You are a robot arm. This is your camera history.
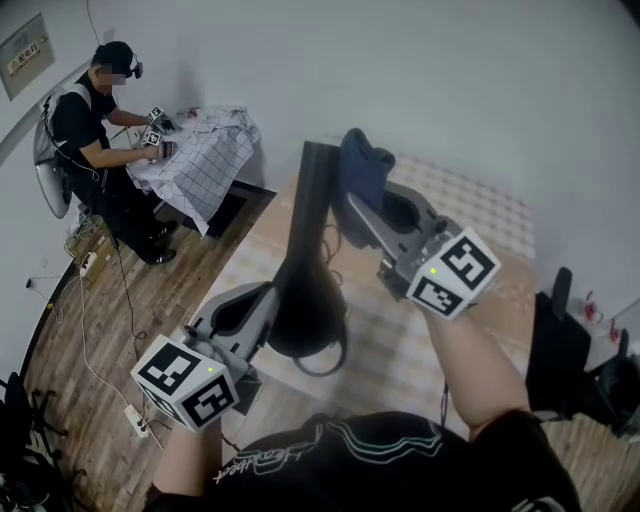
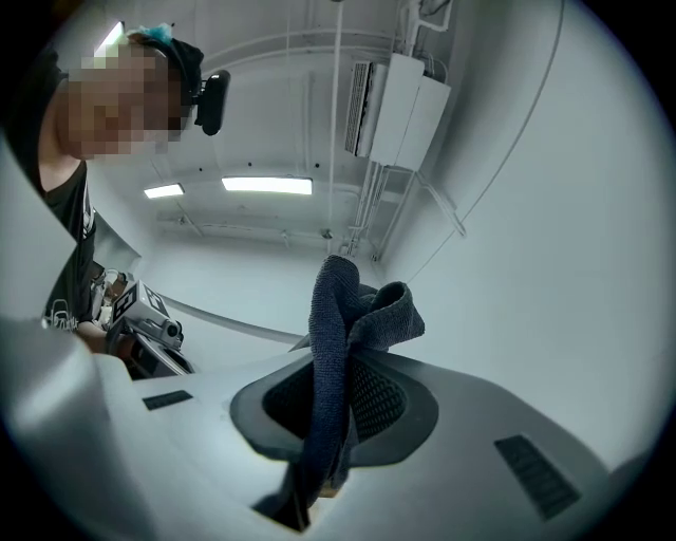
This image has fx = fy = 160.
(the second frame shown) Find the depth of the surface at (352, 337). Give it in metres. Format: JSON {"value_m": 0.10}
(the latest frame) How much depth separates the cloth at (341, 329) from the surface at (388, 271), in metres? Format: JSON {"value_m": 2.50}
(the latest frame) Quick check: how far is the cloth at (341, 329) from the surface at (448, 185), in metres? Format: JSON {"value_m": 1.69}
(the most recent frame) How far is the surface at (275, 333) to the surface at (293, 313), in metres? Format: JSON {"value_m": 0.44}
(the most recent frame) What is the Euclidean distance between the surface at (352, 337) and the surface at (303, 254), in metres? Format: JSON {"value_m": 2.97}
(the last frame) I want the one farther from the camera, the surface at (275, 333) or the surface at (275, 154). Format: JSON {"value": "surface at (275, 333)"}
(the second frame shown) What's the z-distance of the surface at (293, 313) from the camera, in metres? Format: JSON {"value_m": 2.46}
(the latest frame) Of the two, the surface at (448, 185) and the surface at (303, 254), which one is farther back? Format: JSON {"value": "surface at (303, 254)"}
